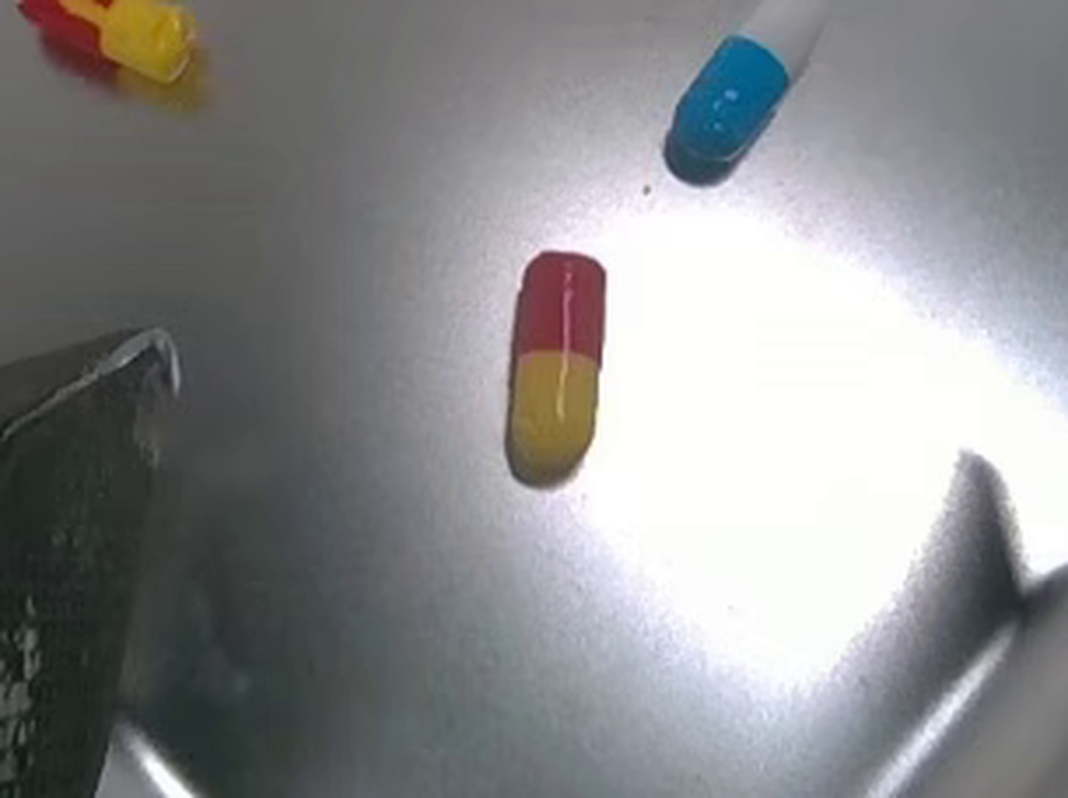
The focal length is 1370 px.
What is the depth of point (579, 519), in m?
0.120
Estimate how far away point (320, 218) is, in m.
0.132
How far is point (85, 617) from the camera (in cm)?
8.2
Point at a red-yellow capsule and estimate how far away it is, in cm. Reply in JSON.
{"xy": [558, 299], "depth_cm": 12.2}
